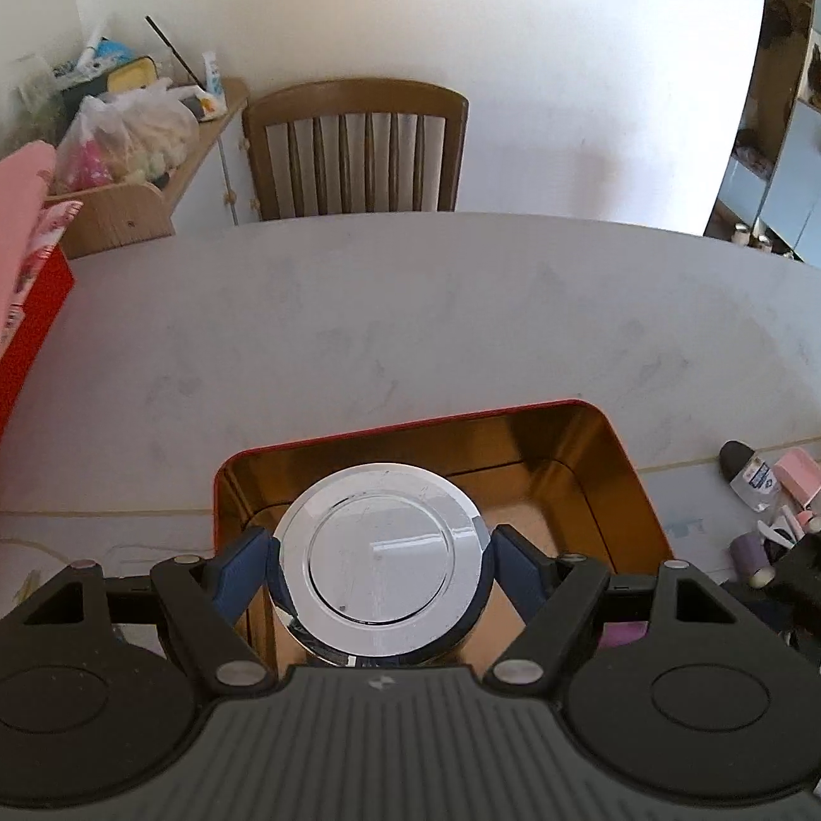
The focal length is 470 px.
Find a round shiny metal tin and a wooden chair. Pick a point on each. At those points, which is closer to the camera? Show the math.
Round shiny metal tin: pixel (382, 556), depth ≈ 13.7 cm
Wooden chair: pixel (353, 152), depth ≈ 89.2 cm
Compare the depths: 13.7 < 89.2
Closer: round shiny metal tin
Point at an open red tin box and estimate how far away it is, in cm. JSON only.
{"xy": [606, 436], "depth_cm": 20.4}
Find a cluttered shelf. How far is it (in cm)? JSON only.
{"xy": [123, 211], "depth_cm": 40.8}
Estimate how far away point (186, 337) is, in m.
0.336
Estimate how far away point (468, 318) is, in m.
0.342
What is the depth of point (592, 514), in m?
0.225
